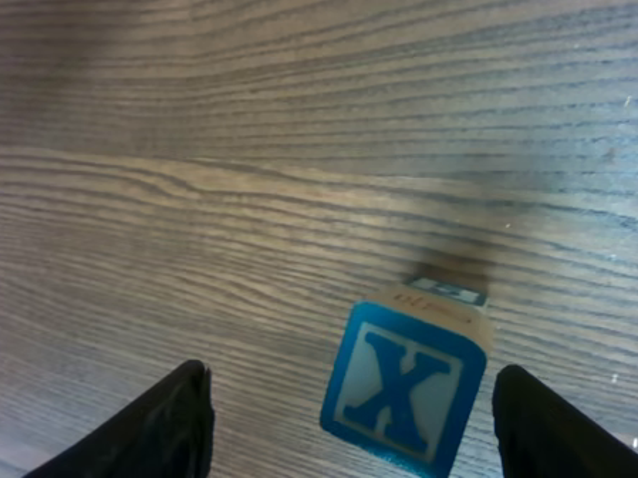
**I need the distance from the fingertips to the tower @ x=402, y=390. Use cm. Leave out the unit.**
0.9

